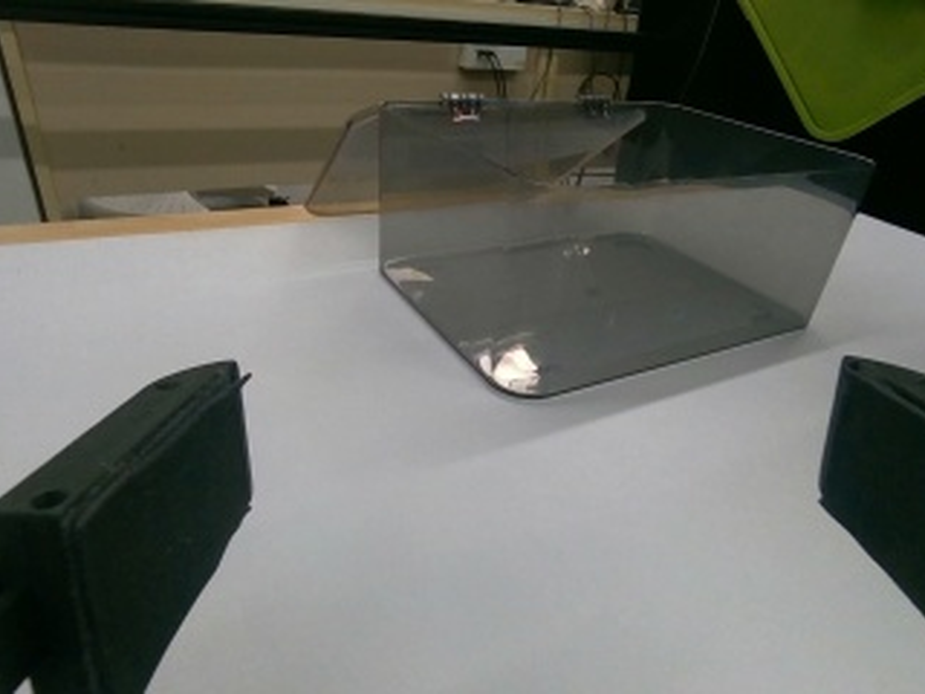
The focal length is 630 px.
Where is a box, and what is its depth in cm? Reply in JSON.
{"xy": [611, 235], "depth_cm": 25.6}
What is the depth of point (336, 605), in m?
0.184
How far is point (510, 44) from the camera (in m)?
1.224
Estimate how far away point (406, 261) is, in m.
0.345
